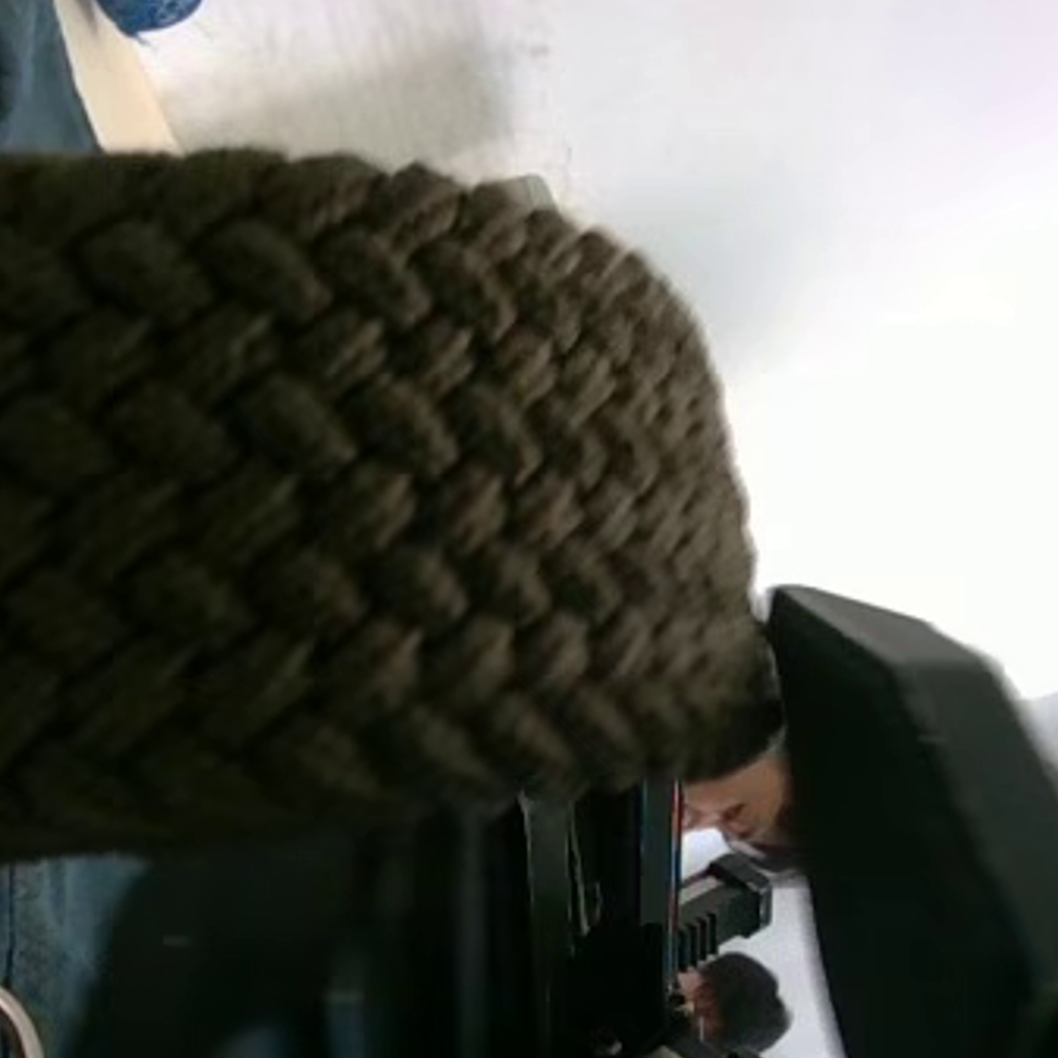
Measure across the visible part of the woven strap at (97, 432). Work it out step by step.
True size ≈ 3.4 cm
Edges: (66, 160), (145, 846)
Apparent size = √((145 - 66)² + (846 - 160)²) = 691 px
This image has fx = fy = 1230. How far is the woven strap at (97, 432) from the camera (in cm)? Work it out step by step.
Distance = focal length × true size / apparent size = 1230 × 3.4 / 691 = 6.1 cm
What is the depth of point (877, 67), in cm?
85.6
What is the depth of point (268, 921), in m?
0.070
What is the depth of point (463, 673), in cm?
6.3
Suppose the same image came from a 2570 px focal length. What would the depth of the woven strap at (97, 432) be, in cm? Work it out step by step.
Distance = focal length × true size / apparent size = 2570 × 3.4 / 691 = 12.6 cm
